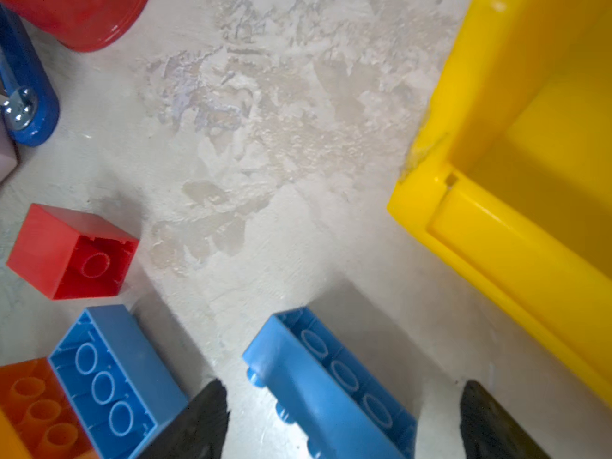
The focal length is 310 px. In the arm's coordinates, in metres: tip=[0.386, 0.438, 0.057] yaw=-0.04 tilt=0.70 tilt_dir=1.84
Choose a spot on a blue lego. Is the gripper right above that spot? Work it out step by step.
Blue lego: pixel (359, 427)
Where the gripper would land: (347, 404)
Offset right in the image ~ 0.004 m
Offset up in the image ~ -0.006 m
Image right, in the arm's axes = (cos(yaw), sin(yaw)) = (cos(-0.04), sin(-0.04)) = (0.999, -0.040)
Image up, in the arm's axes = (-sin(yaw), cos(yaw)) = (0.040, 0.999)
Move = offset right * image right + offset up * image up = 0.004 * (0.999, -0.040) + (-0.006) * (0.040, 0.999) = (0.004, -0.006) m
Goal = tip + move = (0.386, 0.438) + (0.004, -0.006) = (0.390, 0.432) m
Length of the move = sqrt(0.004**2 + (-0.006)**2) = 0.007 m
Lined up (within 0.02 m)? 0.007 < 0.02, so yes
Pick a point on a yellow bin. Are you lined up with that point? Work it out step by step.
Yellow bin: pixel (596, 183)
Where the gripper would land: (347, 404)
Offset right in the image ~ 0.090 m
Offset up in the image ~ 0.072 m
Image right, in the arm's axes = (cos(yaw), sin(yaw)) = (cos(-0.04), sin(-0.04)) = (0.999, -0.040)
Image up, in the arm's axes = (-sin(yaw), cos(yaw)) = (0.040, 0.999)
Move = offset right * image right + offset up * image up = 0.090 * (0.999, -0.040) + 0.072 * (0.040, 0.999) = (0.093, 0.068) m
Goal = tip + move = (0.386, 0.438) + (0.093, 0.068) = (0.479, 0.506) m
Length of the move = sqrt(0.093**2 + 0.068**2) = 0.115 m
Lined up (within 0.02 m)? 0.115 >= 0.02, so no
